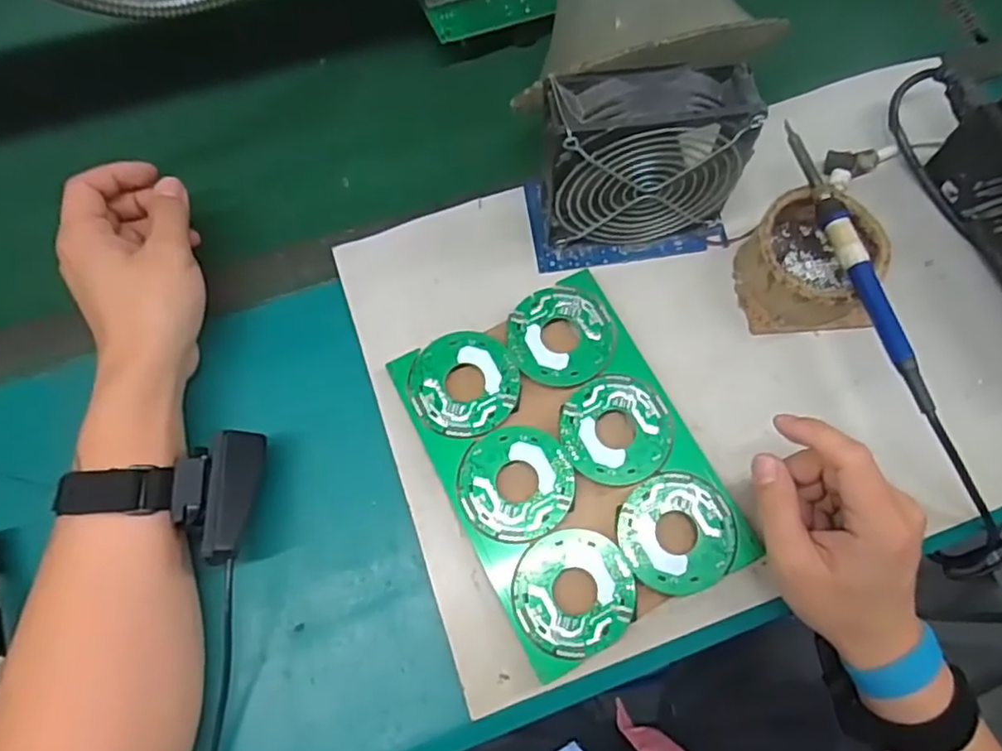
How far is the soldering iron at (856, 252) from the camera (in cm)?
40.4
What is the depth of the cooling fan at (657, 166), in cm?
40.6
